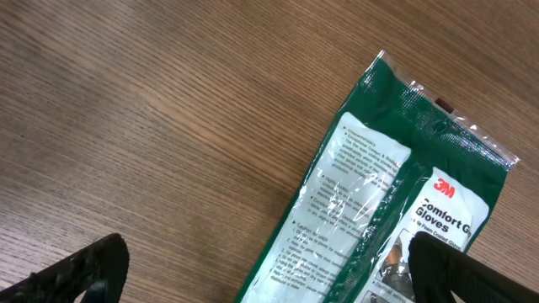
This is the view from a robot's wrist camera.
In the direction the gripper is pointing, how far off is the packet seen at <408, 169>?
roughly 0.087 metres
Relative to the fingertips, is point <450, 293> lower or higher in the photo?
lower
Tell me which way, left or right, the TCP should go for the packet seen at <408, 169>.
right
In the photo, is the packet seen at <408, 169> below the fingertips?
no
